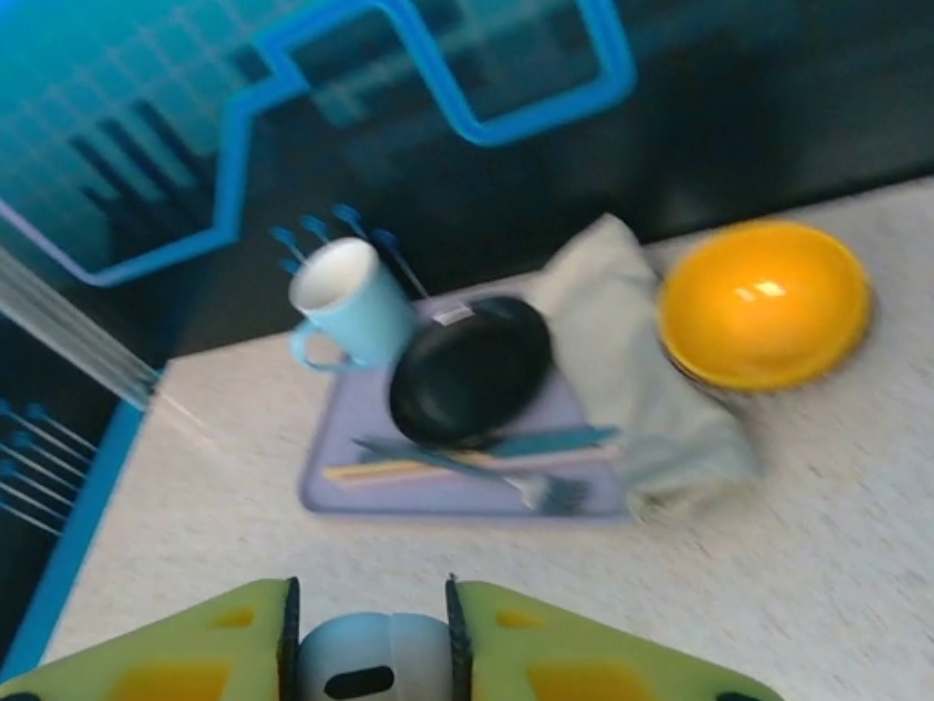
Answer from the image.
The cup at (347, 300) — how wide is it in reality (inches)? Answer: around 4.0 in
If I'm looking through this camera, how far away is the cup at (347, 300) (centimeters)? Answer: around 59.4 cm
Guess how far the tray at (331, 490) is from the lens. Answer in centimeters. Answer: around 61.9 cm
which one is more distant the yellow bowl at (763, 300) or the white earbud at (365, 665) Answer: the yellow bowl
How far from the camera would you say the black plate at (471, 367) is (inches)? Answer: around 23.7 in
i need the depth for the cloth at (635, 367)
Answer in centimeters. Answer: around 49.6 cm
